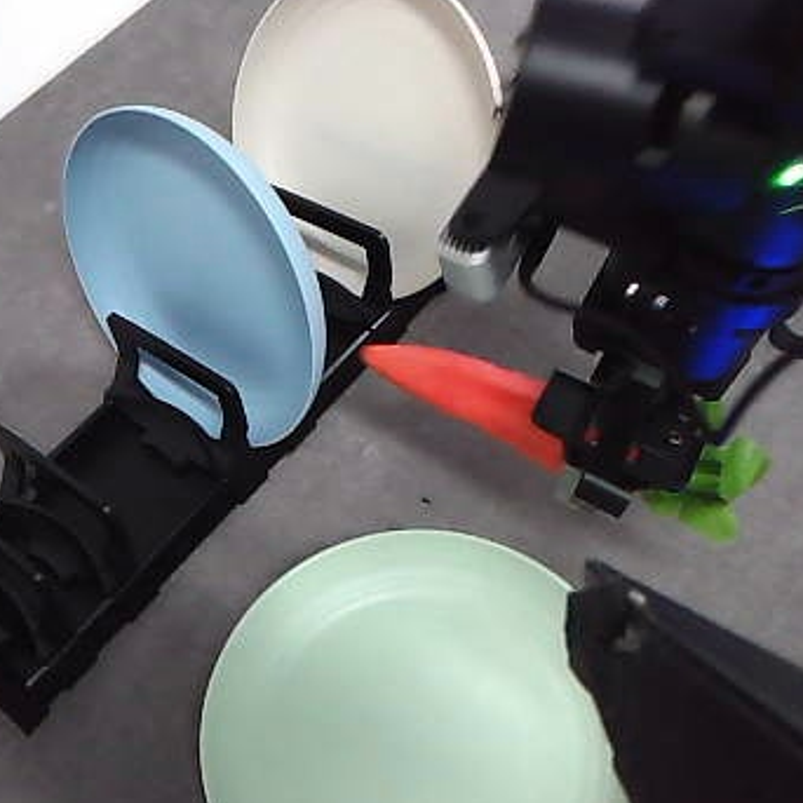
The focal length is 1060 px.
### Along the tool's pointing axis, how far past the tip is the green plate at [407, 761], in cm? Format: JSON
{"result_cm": 29}

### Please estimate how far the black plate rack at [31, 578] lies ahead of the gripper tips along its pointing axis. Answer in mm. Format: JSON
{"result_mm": 366}

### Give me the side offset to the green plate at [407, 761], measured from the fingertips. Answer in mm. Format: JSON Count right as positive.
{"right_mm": 76}

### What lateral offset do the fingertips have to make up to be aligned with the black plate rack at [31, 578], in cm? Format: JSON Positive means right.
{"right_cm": -11}

